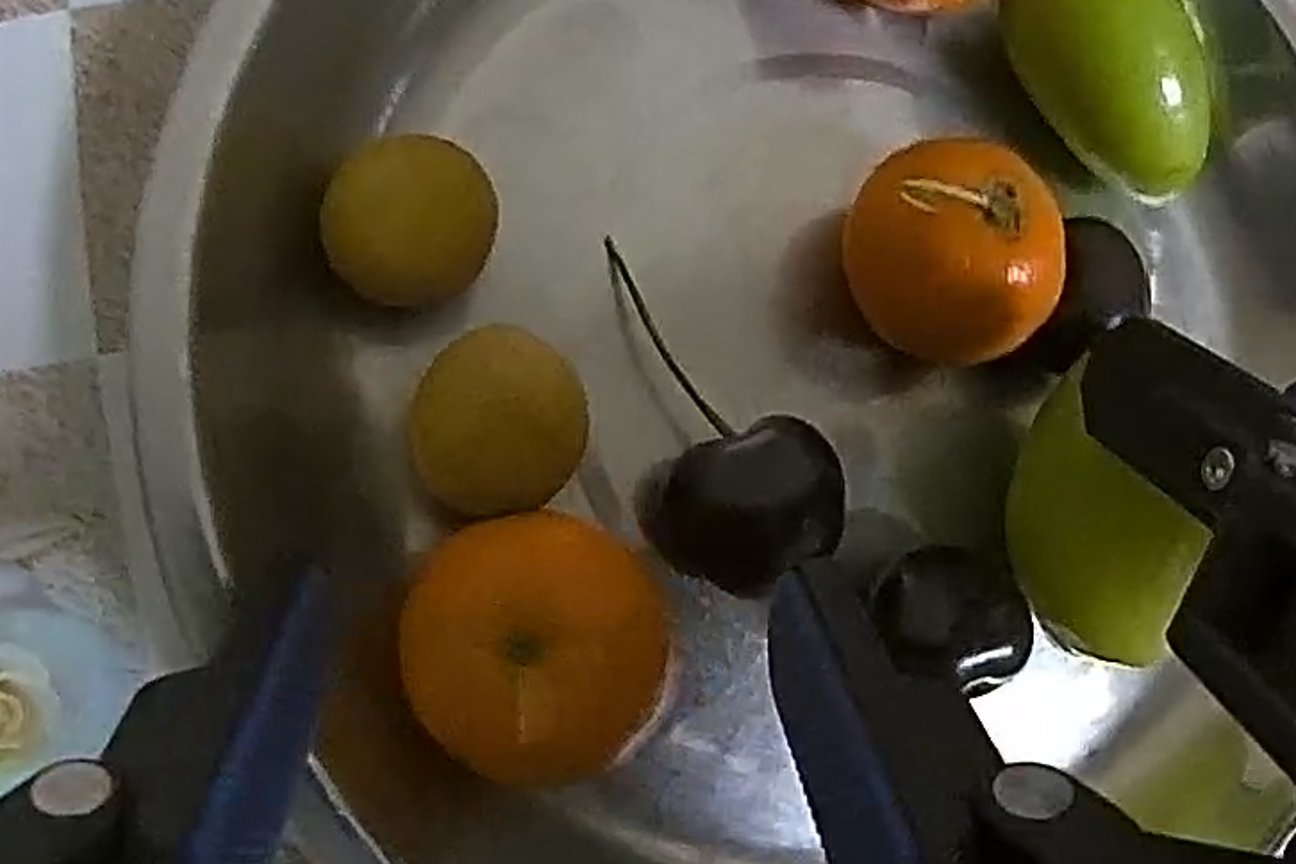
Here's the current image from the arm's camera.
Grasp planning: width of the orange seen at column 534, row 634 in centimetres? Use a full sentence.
For the orange seen at column 534, row 634, the width is 3.6 cm.
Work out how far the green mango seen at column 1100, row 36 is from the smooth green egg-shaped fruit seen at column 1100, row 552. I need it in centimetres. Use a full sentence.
From the green mango seen at column 1100, row 36 to the smooth green egg-shaped fruit seen at column 1100, row 552 it is 9.1 cm.
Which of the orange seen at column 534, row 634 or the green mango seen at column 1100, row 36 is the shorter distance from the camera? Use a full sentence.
Between the orange seen at column 534, row 634 and the green mango seen at column 1100, row 36, the one more in the foreground is the orange.
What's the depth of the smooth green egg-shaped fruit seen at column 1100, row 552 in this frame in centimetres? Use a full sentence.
The distance from the camera to the smooth green egg-shaped fruit seen at column 1100, row 552 is 14.7 cm.
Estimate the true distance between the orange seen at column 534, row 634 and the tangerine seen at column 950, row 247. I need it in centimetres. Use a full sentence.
The orange seen at column 534, row 634 and the tangerine seen at column 950, row 247 sit about 8.2 cm from each other.
